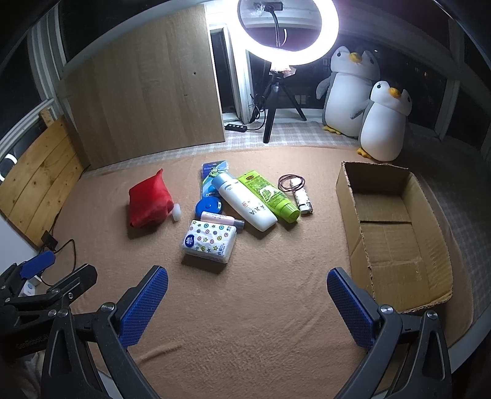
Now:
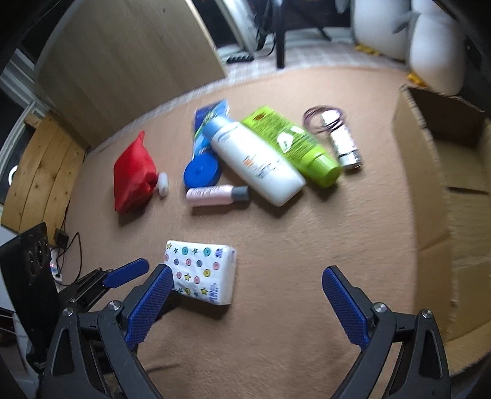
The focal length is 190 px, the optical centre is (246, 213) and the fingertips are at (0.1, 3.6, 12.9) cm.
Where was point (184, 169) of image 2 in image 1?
[196, 204]
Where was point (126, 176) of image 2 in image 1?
[149, 199]
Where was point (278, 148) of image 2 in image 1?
[262, 198]
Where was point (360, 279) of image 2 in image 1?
[312, 273]
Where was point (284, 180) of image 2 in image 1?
[266, 217]
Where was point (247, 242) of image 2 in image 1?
[241, 252]
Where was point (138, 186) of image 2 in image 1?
[161, 208]
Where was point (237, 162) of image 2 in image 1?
[237, 204]
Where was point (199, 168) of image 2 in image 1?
[208, 205]
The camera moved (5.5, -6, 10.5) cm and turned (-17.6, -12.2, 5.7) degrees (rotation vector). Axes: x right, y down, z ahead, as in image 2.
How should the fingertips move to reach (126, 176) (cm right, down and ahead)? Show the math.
In image 1: (149, 199)
Lens distortion: too large to triangulate
Depth: about 23.6 cm
Right of the camera: about -17.7 cm
Down from the camera: about -5.4 cm
From the fingertips = (right, down, depth) - fingertips = (-17.7, -5.4, 23.6) - (0.1, 3.6, 12.9) = (-17.8, -9.0, 10.7) cm
Is that point where the fingertips would close? no
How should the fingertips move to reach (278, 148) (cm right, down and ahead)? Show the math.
In image 1: (262, 198)
Lens distortion: too large to triangulate
Depth: about 19.6 cm
Right of the camera: about 3.4 cm
Down from the camera: about -7.1 cm
From the fingertips = (right, down, depth) - fingertips = (3.4, -7.1, 19.6) - (0.1, 3.6, 12.9) = (3.3, -10.7, 6.7) cm
Is that point where the fingertips would close? no
